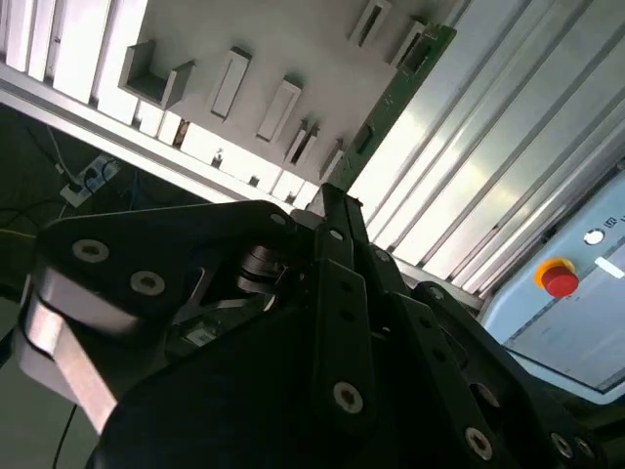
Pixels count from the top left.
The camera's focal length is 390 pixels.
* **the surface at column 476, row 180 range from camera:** 36.7 cm.
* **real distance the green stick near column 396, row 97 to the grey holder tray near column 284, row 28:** 18.0 cm.
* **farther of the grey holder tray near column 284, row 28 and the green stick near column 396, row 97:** The grey holder tray.
